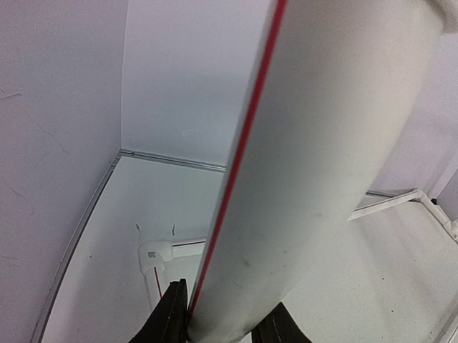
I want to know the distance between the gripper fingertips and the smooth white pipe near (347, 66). Roughly 9.4 centimeters.
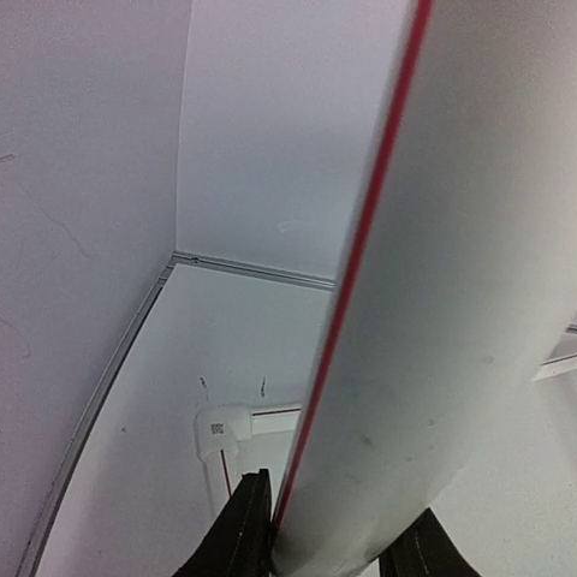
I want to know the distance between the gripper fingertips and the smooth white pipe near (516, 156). Roughly 8.9 centimeters.
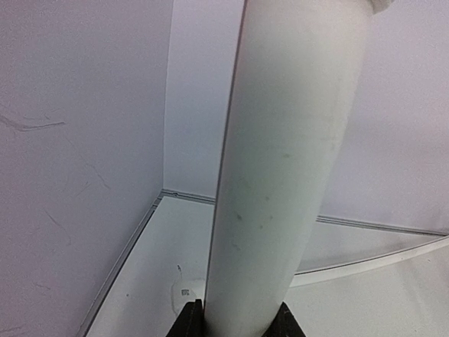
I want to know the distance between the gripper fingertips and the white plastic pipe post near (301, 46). Roughly 9.2 centimeters.
